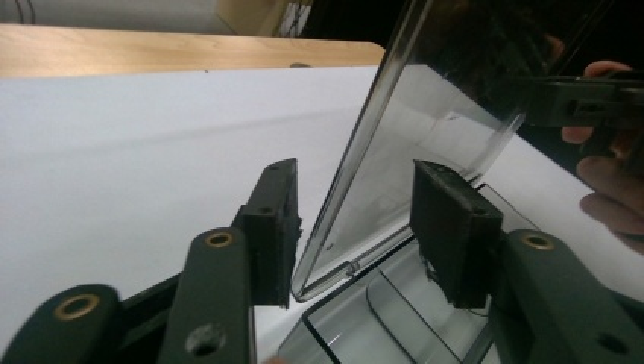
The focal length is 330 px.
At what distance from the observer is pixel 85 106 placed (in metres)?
0.200

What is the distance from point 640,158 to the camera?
201 mm

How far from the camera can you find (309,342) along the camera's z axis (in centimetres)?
11.3

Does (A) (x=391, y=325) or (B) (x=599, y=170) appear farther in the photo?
(B) (x=599, y=170)

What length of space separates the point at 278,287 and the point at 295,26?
1.755m

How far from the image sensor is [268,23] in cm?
174.6

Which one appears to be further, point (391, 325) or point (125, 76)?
point (125, 76)

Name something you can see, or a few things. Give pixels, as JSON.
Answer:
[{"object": "lid", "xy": [426, 129]}]

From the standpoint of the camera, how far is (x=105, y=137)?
7.51 inches

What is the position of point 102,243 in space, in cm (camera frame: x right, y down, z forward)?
(-9.9, 2.8, 14.8)

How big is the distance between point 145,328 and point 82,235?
113mm

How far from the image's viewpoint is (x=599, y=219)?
23.9 centimetres

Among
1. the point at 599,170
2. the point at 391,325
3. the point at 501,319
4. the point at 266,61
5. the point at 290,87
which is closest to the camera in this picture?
the point at 501,319

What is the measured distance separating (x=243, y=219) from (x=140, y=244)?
10.6 centimetres

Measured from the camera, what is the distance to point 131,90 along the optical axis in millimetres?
227

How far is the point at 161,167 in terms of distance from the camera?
19.1 centimetres

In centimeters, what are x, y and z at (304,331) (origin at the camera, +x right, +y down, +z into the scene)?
(-0.6, 5.1, 11.3)

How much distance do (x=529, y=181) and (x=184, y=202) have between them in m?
0.375
